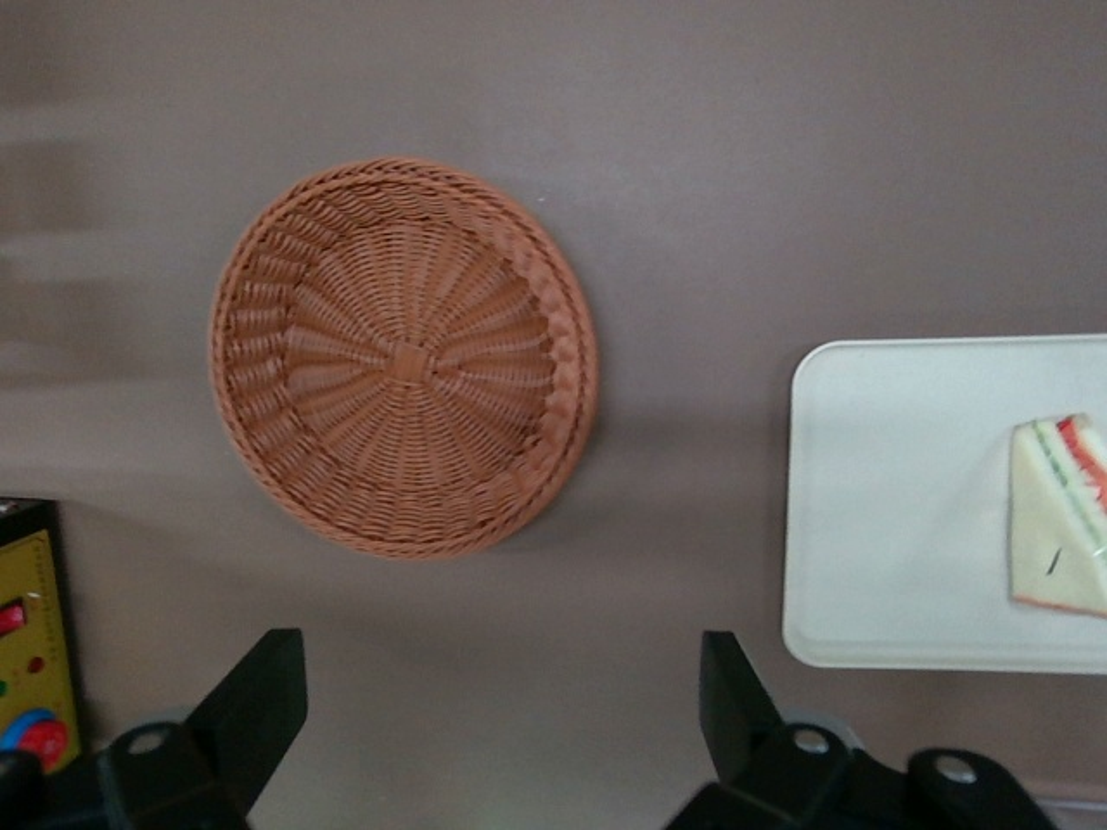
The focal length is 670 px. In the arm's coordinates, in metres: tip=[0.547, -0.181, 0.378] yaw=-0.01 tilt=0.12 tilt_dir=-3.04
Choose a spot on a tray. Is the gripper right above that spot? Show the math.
Tray: pixel (902, 422)
Spot straight below the gripper: (593, 416)
Error right in the picture ~ 0.231 m
Error up in the picture ~ -0.012 m
Picture right, in the arm's axes = (cos(yaw), sin(yaw)) = (cos(-0.01), sin(-0.01)) = (1.000, -0.010)
Picture up, in the arm's axes = (-sin(yaw), cos(yaw)) = (0.010, 1.000)
Move = error right * picture right + error up * picture up = 0.231 * (1.000, -0.010) + (-0.012) * (0.010, 1.000) = (0.231, -0.014) m
Target = tip + move = (0.547, -0.181) + (0.231, -0.014) = (0.778, -0.195) m
Distance to move = sqrt(0.231**2 + (-0.014)**2) = 0.231 m
Lined up (within 0.02 m)? 0.231 >= 0.02, so no
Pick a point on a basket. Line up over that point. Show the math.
Basket: pixel (405, 338)
Spot straight below the gripper: (593, 416)
Error right in the picture ~ -0.149 m
Error up in the picture ~ 0.055 m
Picture right, in the arm's axes = (cos(yaw), sin(yaw)) = (cos(-0.01), sin(-0.01)) = (1.000, -0.010)
Picture up, in the arm's axes = (-sin(yaw), cos(yaw)) = (0.010, 1.000)
Move = error right * picture right + error up * picture up = -0.149 * (1.000, -0.010) + 0.055 * (0.010, 1.000) = (-0.148, 0.056) m
Target = tip + move = (0.547, -0.181) + (-0.148, 0.056) = (0.399, -0.125) m
Distance to move = sqrt((-0.148)**2 + 0.056**2) = 0.158 m
Lined up before moving (within 0.02 m)? 0.158 >= 0.02, so no
